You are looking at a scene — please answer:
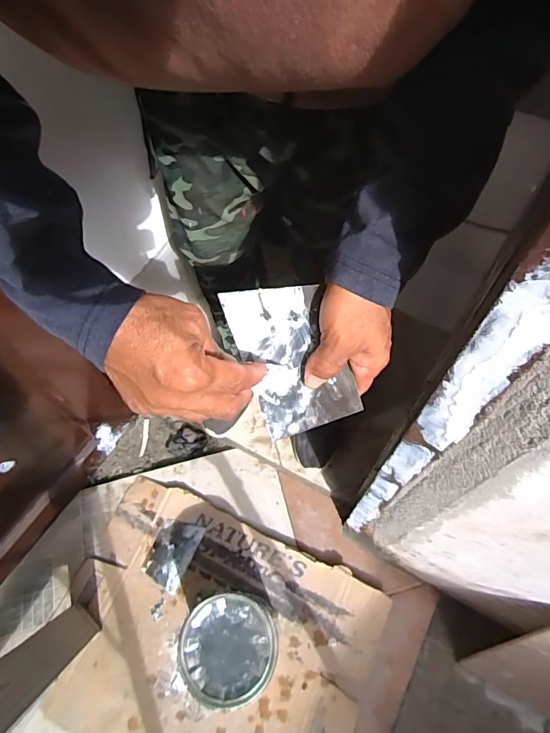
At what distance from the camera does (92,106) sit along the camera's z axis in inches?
30.58

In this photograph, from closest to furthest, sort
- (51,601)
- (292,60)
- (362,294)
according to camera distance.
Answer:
(292,60), (362,294), (51,601)

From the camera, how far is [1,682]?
0.549 m

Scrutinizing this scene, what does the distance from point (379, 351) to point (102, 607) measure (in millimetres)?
922

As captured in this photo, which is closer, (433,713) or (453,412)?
(453,412)

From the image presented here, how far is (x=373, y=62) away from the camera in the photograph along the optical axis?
0.264 metres

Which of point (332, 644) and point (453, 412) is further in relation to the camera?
point (332, 644)

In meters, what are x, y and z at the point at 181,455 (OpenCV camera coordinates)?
(-0.242, 0.232, 1.120)

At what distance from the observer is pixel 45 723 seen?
2.769 ft

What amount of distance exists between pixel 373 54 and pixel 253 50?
0.071m

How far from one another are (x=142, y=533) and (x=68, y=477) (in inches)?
9.22

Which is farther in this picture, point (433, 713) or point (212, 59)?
point (433, 713)

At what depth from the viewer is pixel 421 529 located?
629 millimetres

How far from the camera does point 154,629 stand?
0.920 meters

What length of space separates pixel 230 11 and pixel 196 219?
44.3cm

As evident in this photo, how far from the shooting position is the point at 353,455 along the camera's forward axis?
3.579 ft

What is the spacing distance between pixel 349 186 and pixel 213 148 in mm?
180

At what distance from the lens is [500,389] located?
11.60 inches

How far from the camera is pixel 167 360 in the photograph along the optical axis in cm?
28.9

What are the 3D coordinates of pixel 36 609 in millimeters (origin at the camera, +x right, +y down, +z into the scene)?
(-526, 535, 954)

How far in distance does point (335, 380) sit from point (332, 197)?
0.281 m

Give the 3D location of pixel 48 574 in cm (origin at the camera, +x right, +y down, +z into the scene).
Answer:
(-52.4, 48.0, 100.0)

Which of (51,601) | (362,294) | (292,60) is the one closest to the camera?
(292,60)
